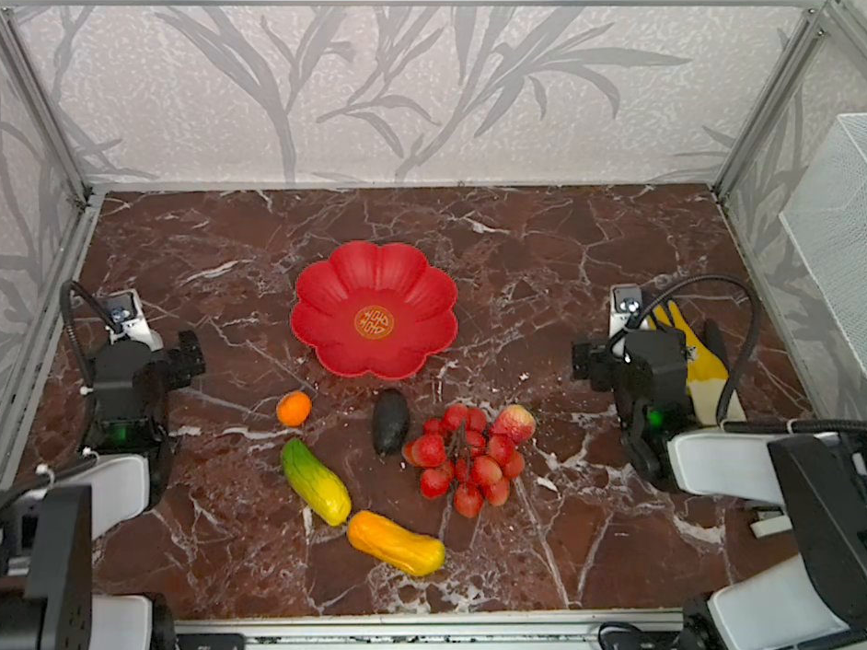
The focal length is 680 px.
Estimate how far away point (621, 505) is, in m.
0.880
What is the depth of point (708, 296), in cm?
109.5
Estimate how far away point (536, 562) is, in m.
0.835
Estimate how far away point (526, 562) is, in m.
0.834
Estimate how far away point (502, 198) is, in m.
1.230
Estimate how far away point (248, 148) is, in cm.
121.7
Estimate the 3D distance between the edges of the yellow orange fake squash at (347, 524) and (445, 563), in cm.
12.4
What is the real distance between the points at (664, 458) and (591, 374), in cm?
19.3
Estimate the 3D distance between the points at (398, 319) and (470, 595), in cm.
40.3
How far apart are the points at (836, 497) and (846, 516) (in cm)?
1.3
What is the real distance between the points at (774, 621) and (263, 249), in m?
0.842
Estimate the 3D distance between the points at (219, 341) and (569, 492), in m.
0.543
